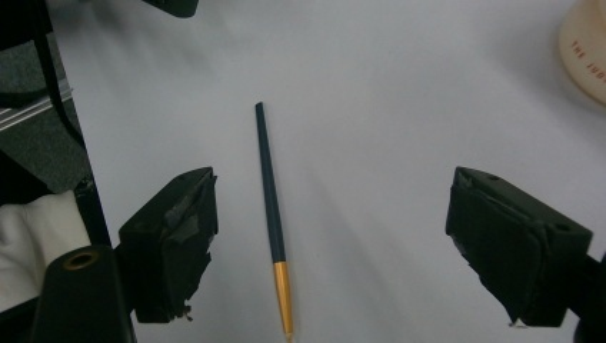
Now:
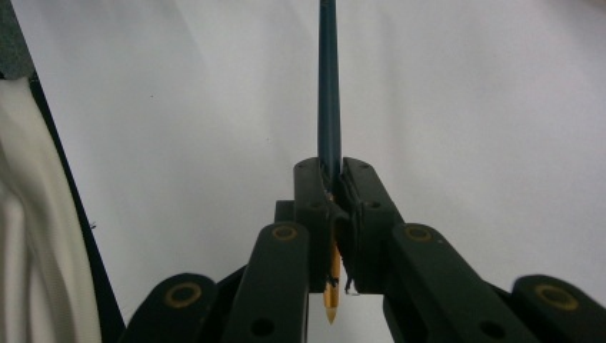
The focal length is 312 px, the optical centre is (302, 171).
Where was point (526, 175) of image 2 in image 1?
hidden
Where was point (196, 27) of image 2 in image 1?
[244, 154]
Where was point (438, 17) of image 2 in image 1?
[459, 134]
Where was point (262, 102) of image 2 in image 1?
[308, 219]
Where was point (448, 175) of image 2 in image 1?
hidden
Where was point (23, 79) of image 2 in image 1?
[69, 193]
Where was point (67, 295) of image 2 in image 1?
out of view
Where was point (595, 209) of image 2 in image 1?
out of view
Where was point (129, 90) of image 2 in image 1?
hidden
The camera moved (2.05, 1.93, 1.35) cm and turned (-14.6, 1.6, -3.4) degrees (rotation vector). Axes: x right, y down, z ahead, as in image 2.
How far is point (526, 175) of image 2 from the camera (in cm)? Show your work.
Match in image 1: hidden, so can't triangulate
Estimated depth ≈ 16.0 cm
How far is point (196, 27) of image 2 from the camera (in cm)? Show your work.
Match in image 1: (244, 154)
Lens distortion: small
With the camera's turn undone = (244, 154) rotated by (14.6, -1.6, 3.4) degrees = (235, 67)
Parallax in y = 67 - 27 = 40 px
Pixels from centre = 67 - 171 = -104 px
Depth = (focal length * move down - pixels from centre * move ahead) / parallax = (312 * 1.93 - (-104) * 1.35) / 40 = (602.16 - (-140.4)) / 40 = 742.56 / 40 = 18.6 cm
